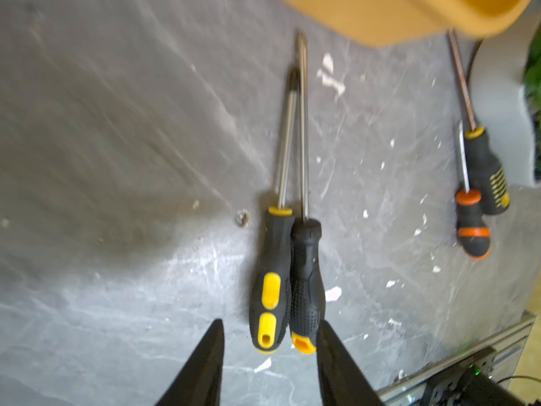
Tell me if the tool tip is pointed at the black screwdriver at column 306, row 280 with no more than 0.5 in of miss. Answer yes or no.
no
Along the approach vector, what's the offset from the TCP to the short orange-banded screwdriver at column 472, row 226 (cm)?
14.7 cm
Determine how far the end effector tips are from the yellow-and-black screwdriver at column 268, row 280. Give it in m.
0.042 m
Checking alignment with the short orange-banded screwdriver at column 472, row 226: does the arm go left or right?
right
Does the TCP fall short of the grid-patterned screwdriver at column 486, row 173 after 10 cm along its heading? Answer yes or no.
yes
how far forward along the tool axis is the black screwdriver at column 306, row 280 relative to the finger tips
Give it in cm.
4.8 cm
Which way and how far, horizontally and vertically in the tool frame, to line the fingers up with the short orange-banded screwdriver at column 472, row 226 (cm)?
21.9 cm right, 4.5 cm down
